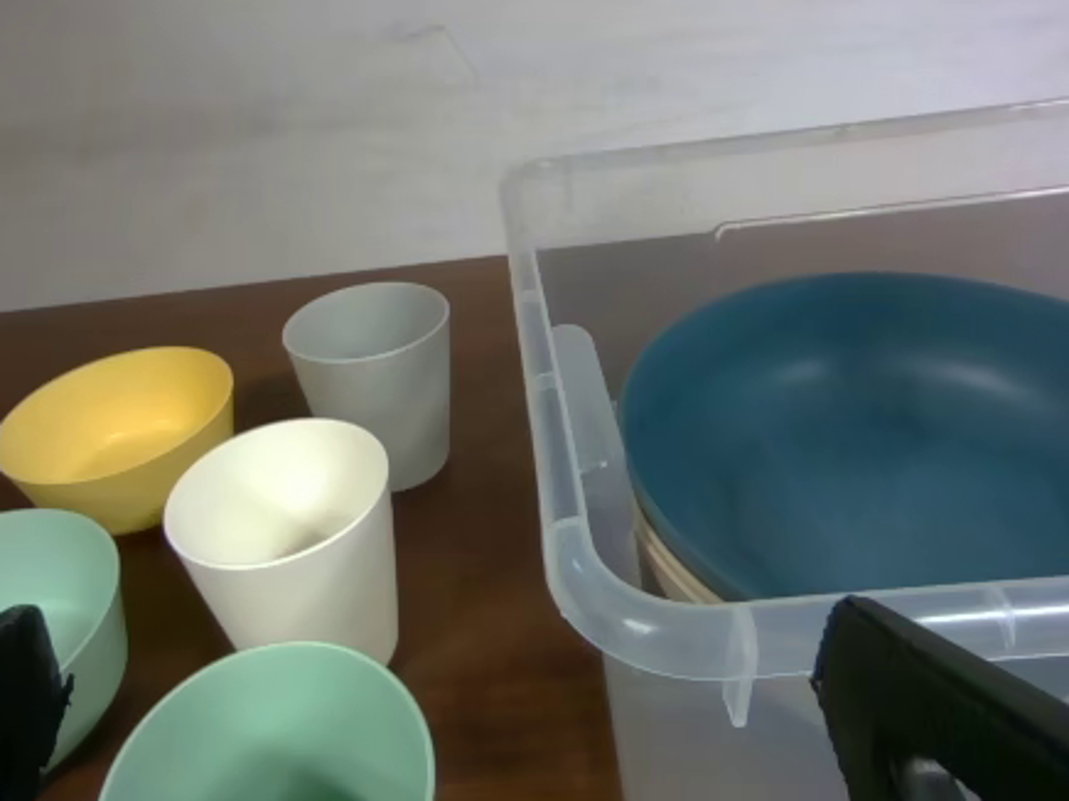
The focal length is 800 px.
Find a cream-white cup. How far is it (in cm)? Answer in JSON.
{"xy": [278, 507], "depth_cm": 31.1}
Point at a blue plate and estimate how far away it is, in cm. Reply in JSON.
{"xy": [905, 431], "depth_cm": 32.8}
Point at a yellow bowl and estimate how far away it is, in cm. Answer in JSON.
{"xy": [97, 443], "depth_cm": 44.6}
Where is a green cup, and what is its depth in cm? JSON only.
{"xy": [288, 728], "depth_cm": 21.6}
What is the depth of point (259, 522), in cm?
30.6
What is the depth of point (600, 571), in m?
0.162
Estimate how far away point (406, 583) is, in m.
0.336
